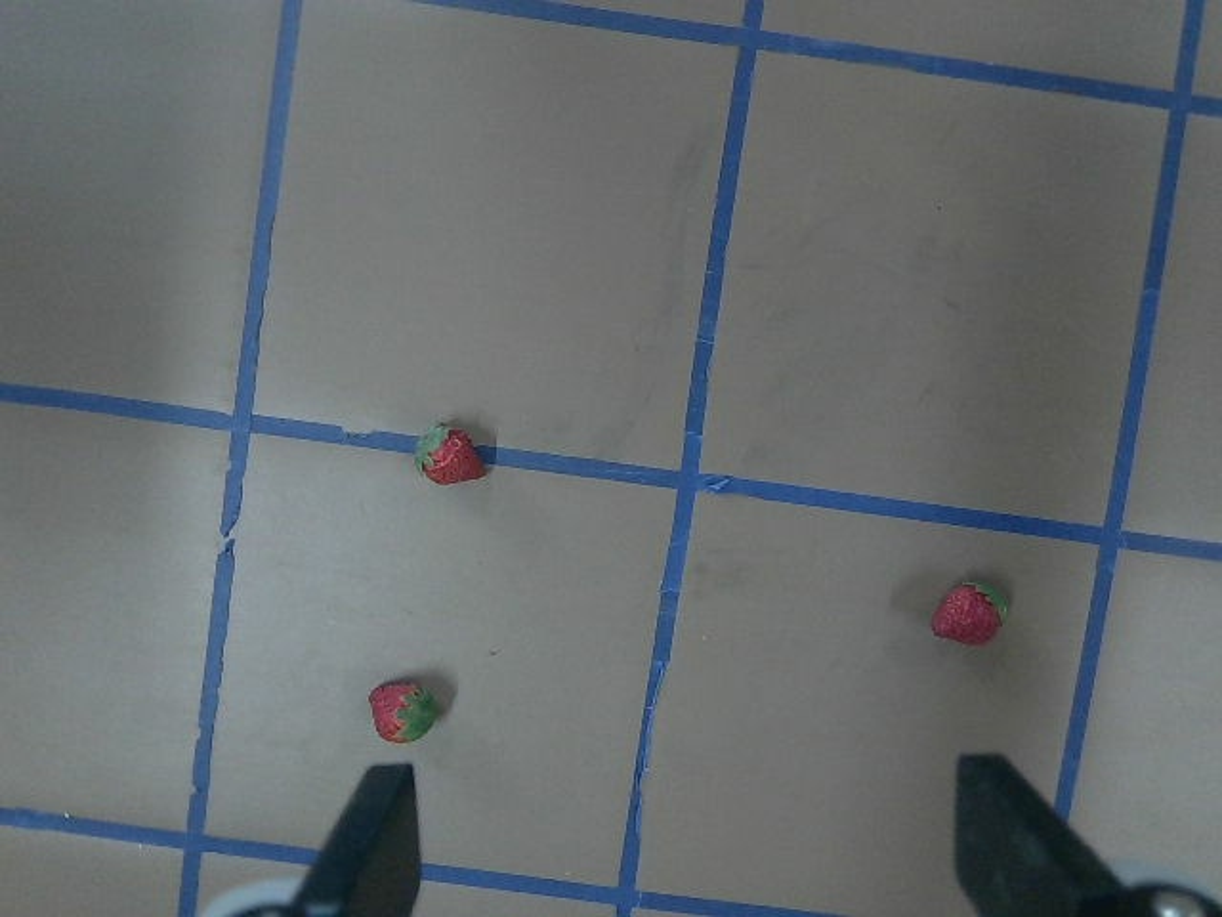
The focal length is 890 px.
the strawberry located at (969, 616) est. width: 32 millimetres
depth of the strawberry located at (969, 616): 465 millimetres
